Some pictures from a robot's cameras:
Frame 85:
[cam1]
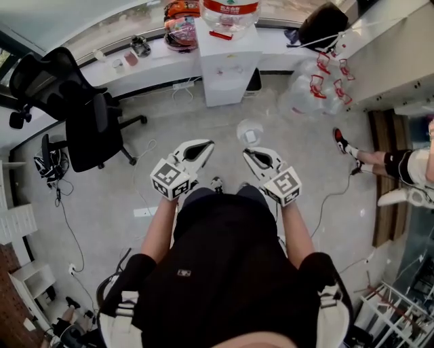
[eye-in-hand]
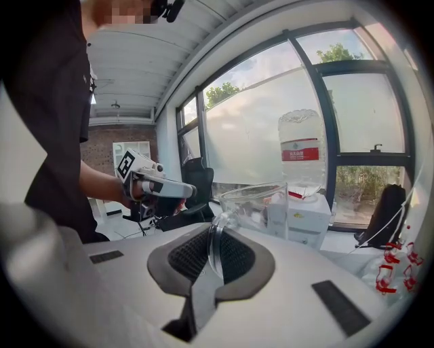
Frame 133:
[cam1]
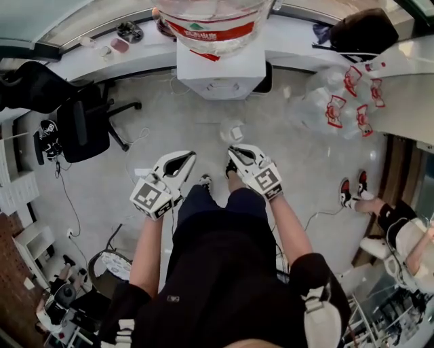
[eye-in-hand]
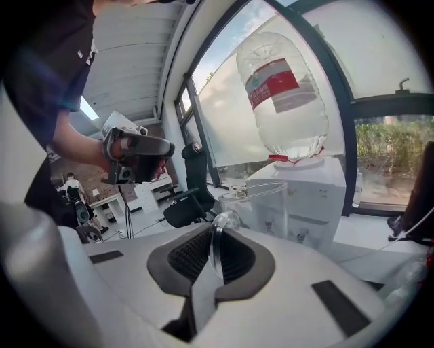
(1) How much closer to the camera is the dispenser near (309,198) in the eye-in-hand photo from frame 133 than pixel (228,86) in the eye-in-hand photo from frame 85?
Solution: 1.08 m
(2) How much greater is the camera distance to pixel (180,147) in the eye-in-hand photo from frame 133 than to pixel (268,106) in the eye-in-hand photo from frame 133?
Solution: roughly 2.19 m
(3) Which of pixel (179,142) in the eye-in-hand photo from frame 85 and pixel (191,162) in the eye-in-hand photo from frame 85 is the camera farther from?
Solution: pixel (179,142) in the eye-in-hand photo from frame 85
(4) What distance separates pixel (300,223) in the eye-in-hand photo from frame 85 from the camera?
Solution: roughly 0.39 m
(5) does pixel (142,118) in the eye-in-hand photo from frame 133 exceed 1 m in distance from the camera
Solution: yes
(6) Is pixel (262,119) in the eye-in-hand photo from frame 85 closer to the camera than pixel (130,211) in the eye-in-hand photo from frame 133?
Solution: yes
